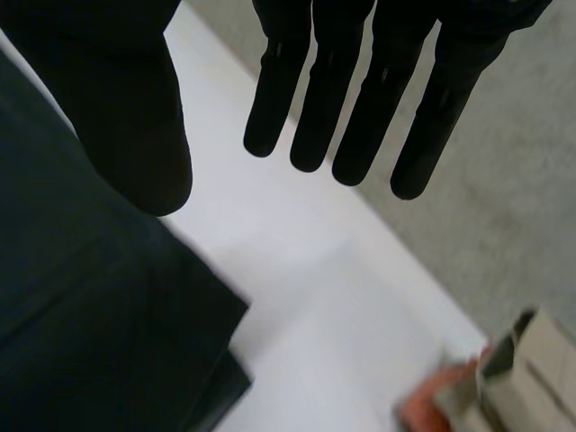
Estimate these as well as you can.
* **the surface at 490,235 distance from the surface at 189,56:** 567mm
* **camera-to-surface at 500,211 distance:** 531mm
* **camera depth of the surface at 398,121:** 633mm
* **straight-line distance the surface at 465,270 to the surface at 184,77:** 543mm
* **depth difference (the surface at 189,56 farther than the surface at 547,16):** 143mm
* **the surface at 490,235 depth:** 548mm
